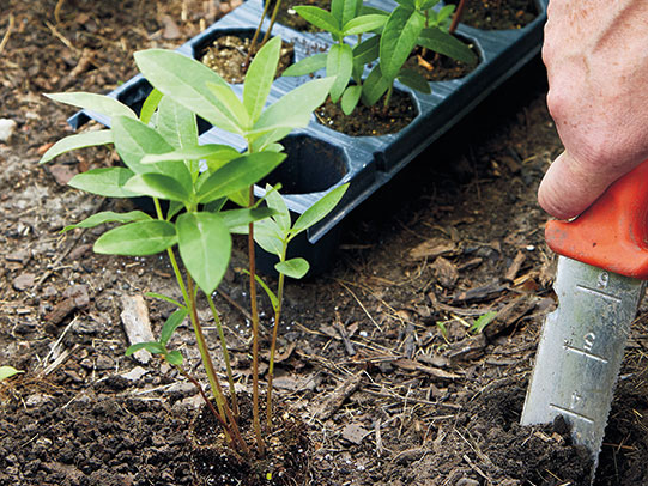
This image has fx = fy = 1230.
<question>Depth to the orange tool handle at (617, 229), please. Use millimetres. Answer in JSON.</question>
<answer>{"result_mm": 497}</answer>
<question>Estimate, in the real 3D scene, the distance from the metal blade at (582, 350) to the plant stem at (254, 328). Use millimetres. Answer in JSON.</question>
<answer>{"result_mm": 147}</answer>
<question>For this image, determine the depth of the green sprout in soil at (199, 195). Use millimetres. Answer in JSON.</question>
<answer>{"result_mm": 426}</answer>
